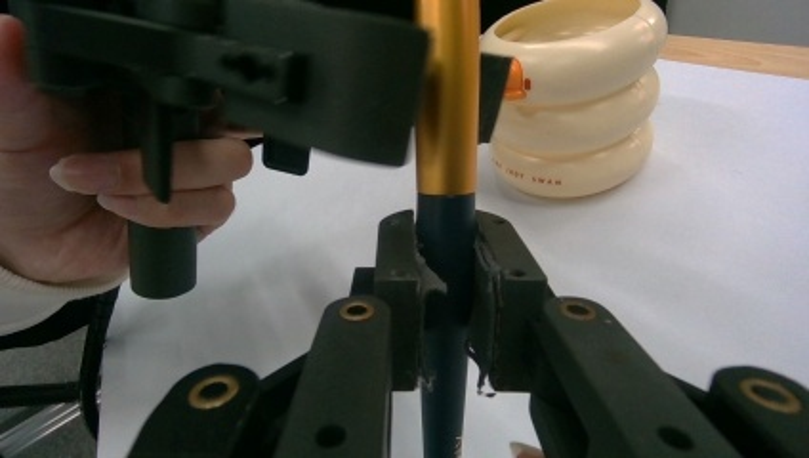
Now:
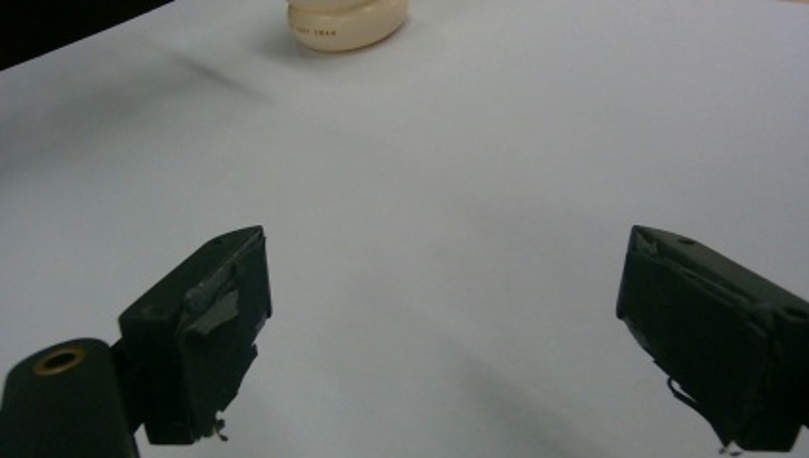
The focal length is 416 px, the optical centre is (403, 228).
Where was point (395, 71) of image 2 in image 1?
[649, 244]
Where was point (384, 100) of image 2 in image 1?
[645, 297]
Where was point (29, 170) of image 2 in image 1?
[207, 323]
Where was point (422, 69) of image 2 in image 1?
[693, 248]
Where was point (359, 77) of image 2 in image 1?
[594, 247]
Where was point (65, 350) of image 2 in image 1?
on the gripper
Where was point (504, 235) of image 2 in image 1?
out of view
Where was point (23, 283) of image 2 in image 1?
out of view
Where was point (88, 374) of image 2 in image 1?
on the gripper
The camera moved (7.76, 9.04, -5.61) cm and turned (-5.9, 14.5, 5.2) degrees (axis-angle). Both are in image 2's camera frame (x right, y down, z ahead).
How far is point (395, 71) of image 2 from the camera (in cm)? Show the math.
In image 1: (649, 244)
Lens distortion: small
Without the rotation = (649, 244) rotated by (5.9, -14.5, -5.2) degrees = (522, 186)
Shift in x = 522 - 395 = 127 px
Pixels from centre = 522 - 403 = 119 px
Depth = (focal length × move right - pixels from centre × move ahead) / shift = (416 × 7.76 - 119 × (-5.61)) / 127 = (3228.16 - (-667.59)) / 127 = 3895.75 / 127 = 30.7 cm
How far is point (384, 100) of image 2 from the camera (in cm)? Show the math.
In image 1: (645, 297)
Lens distortion: small
Without the rotation = (645, 297) rotated by (5.9, -14.5, -5.2) degrees = (521, 233)
Shift in x = 521 - 384 = 137 px
Pixels from centre = 521 - 403 = 118 px
Depth = (focal length × move right - pixels from centre × move ahead) / shift = (416 × 7.76 - 118 × (-5.61)) / 137 = (3228.16 - (-661.98)) / 137 = 3890.14 / 137 = 28.4 cm
